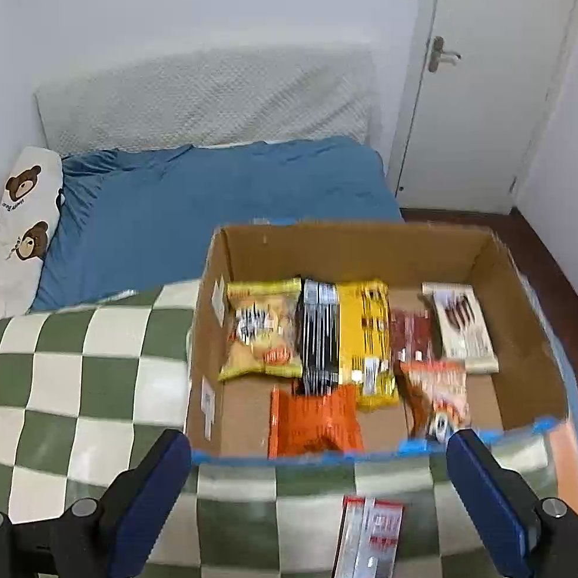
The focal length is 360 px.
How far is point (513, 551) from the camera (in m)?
0.065
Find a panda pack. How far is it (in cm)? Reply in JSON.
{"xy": [435, 398], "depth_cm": 35.7}
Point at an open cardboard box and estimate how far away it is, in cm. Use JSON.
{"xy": [205, 345], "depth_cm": 33.4}
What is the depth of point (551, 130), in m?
1.495
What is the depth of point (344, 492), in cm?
33.4
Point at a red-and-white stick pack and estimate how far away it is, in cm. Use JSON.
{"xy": [364, 560], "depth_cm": 29.7}
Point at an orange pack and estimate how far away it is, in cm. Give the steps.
Location: (314, 424)
Endpoints: (269, 424), (357, 419)
Apparent size = sqrt((357 - 269)^2 + (424 - 419)^2) = 88 px
Real size ≈ 8.8 cm
Distance from the camera = focal length * real size / apparent size = 360 * 8.8 / 88 = 36.0 cm
